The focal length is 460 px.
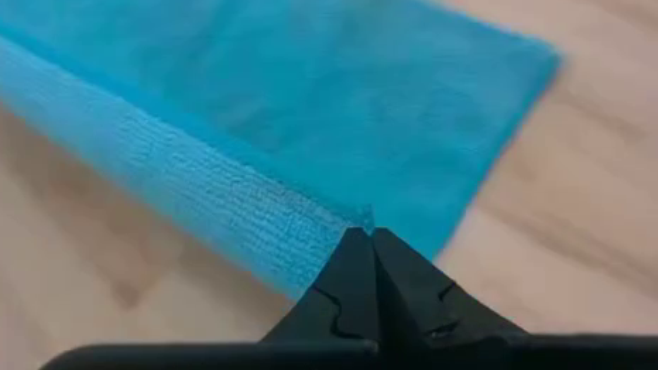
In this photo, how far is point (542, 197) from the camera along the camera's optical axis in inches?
8.57

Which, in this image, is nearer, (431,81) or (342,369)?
(342,369)

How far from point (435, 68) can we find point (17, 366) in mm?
281

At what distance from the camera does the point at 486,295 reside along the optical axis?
0.209m

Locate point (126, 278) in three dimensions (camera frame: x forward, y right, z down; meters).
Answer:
(0.251, -0.111, 0.051)

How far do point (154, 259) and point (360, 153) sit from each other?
127mm

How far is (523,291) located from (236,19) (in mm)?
230

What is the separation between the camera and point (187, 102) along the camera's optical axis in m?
0.277

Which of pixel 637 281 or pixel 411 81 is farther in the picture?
pixel 411 81

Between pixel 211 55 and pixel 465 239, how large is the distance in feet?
0.617

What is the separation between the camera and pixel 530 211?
217mm

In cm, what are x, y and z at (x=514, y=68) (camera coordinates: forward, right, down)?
(24.2, 9.8, -6.2)

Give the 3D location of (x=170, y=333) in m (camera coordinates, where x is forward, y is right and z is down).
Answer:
(0.236, -0.081, 0.076)

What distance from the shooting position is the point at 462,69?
0.248 meters

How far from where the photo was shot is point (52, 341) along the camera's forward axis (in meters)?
0.249

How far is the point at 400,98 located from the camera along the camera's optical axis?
0.250 meters

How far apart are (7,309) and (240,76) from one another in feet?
0.627

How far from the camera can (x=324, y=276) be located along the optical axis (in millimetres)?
78

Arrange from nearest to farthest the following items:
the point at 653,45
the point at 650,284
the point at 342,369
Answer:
the point at 342,369 < the point at 650,284 < the point at 653,45

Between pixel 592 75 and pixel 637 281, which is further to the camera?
pixel 592 75

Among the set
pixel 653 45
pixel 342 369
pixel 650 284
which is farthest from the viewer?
pixel 653 45

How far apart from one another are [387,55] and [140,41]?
169mm

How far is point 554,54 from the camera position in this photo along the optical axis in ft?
0.785
